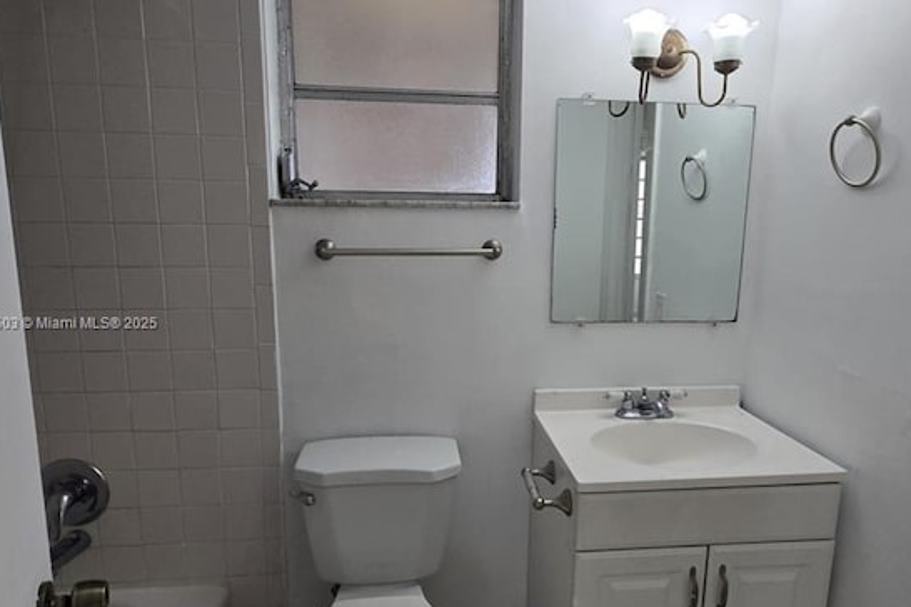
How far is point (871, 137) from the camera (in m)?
1.256
